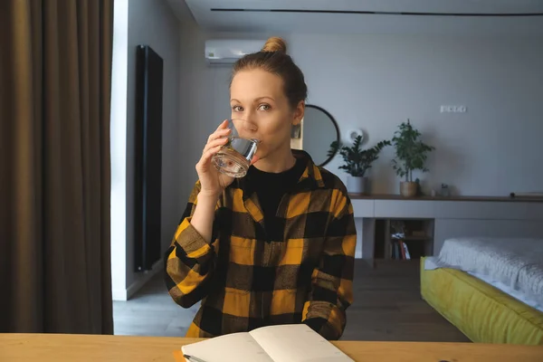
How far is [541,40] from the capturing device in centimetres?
467

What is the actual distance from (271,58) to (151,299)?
2.51 meters

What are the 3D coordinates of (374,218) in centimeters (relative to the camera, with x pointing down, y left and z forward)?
(36, -98, 418)

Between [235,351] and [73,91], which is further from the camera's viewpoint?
[73,91]

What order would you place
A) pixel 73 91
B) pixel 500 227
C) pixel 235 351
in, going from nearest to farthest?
pixel 235 351
pixel 73 91
pixel 500 227

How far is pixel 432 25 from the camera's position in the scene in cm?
429

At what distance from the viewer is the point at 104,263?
78.0 inches

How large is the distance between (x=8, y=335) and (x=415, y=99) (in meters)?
4.57

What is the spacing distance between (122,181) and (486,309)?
7.71 feet

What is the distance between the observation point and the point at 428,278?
10.1 feet

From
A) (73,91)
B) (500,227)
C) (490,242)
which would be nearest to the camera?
(73,91)

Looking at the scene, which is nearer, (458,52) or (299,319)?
(299,319)

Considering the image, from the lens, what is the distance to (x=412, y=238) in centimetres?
423

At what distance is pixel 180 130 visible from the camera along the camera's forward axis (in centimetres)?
464

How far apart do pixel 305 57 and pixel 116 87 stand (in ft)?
7.47

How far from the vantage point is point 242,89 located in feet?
3.05

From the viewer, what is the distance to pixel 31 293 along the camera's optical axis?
1.39 m

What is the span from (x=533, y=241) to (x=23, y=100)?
9.42ft

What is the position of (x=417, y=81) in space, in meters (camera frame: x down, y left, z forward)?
(-1.06, -1.56, 4.70)

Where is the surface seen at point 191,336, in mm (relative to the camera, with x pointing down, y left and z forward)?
(362, 187, 1026)

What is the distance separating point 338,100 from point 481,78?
1540 mm

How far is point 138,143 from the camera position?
3232 mm
